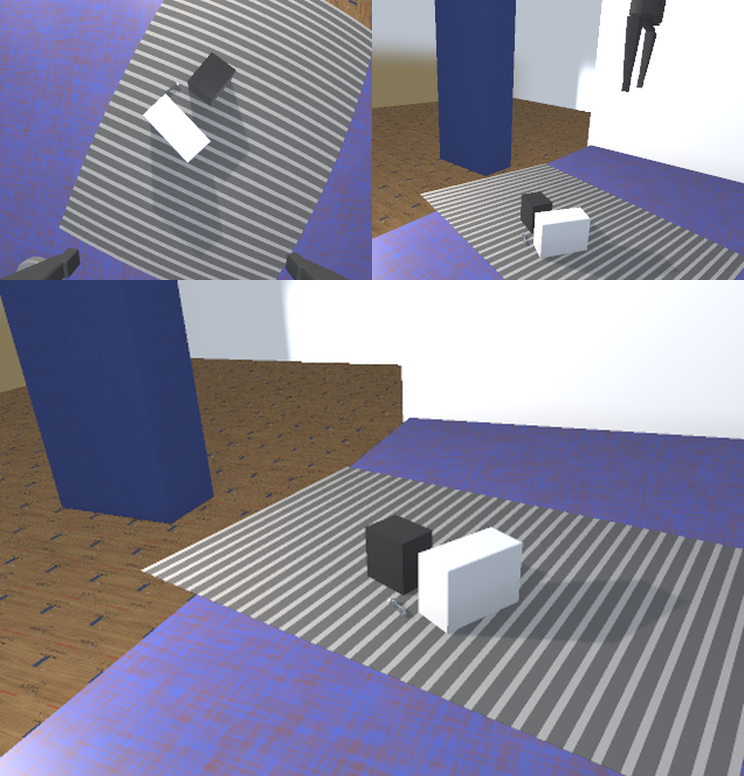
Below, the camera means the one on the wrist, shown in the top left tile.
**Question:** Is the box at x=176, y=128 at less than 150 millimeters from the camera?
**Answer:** Nope.

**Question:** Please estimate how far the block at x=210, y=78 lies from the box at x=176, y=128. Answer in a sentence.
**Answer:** It comes to 73 millimeters.

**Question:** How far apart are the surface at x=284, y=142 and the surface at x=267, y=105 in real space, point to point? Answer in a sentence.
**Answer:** It comes to 58 millimeters.

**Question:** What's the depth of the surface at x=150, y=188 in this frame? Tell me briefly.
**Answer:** 378 millimeters or so.

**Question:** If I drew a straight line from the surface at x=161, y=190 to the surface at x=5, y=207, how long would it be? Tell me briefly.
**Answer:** Close to 272 millimeters.

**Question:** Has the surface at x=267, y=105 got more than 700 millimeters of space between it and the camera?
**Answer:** Nope.

